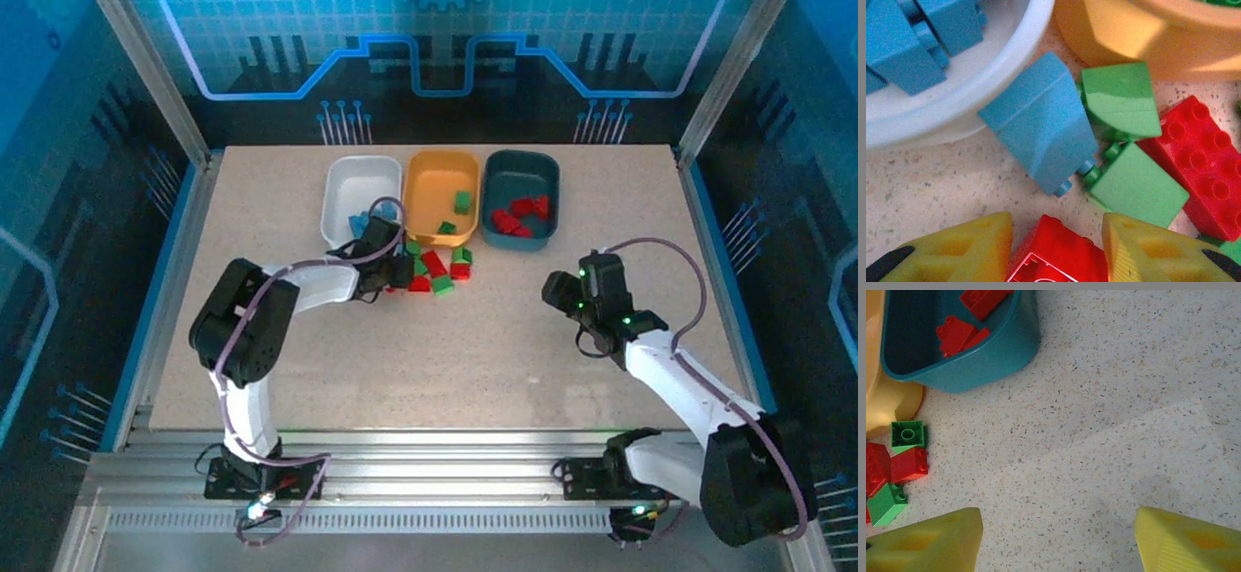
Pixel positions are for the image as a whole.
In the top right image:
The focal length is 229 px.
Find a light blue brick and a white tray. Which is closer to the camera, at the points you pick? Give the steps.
Light blue brick: pixel (1042, 130), depth ≈ 7.8 cm
White tray: pixel (983, 88), depth ≈ 5.0 cm
Comparison: 5.0 < 7.8
Answer: white tray
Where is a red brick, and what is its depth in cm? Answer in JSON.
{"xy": [1200, 159], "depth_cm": 10.5}
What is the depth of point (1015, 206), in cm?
11.0
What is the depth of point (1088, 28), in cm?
9.2
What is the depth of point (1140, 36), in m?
0.08
